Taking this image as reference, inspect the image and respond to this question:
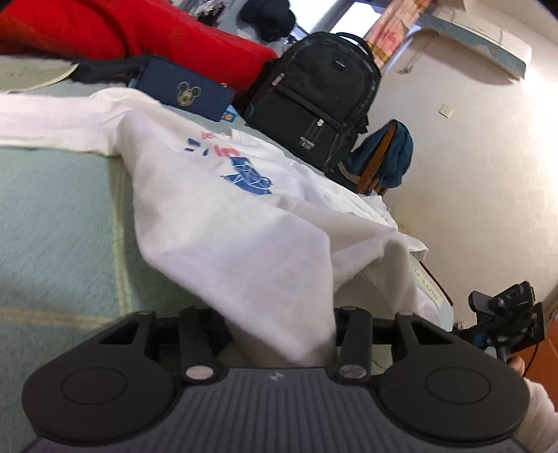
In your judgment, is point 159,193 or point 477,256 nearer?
point 159,193

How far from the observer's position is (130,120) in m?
0.171

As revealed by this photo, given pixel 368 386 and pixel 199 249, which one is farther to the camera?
pixel 199 249

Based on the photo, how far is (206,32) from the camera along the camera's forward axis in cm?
51.0

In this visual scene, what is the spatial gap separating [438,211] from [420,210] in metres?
0.126

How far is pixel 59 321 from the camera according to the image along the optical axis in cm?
7.3

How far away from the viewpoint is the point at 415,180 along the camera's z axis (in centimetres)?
154.0

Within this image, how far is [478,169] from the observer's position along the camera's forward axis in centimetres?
122.3

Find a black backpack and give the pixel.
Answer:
(314, 101)

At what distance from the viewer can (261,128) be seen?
2.175 ft

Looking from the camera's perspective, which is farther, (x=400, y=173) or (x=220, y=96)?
(x=400, y=173)

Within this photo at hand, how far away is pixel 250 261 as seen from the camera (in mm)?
102

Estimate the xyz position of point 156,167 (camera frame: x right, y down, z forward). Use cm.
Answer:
(-6.6, -3.7, 12.9)

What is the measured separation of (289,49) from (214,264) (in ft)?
2.458

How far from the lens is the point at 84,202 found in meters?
0.127

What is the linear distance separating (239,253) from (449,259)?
1.658m

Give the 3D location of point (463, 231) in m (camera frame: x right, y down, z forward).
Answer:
(1.141, -0.023, 1.293)

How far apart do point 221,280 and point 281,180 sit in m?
0.286
